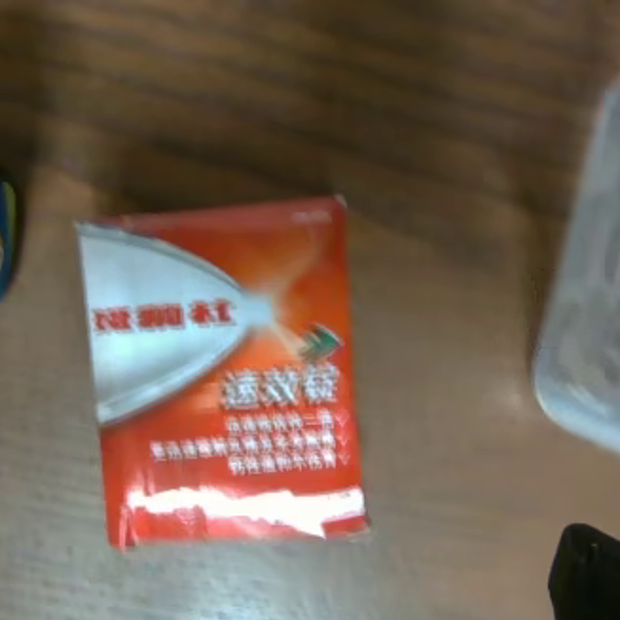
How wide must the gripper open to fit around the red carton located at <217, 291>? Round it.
Looks like 6cm.
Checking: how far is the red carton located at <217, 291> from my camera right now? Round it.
Around 16cm.
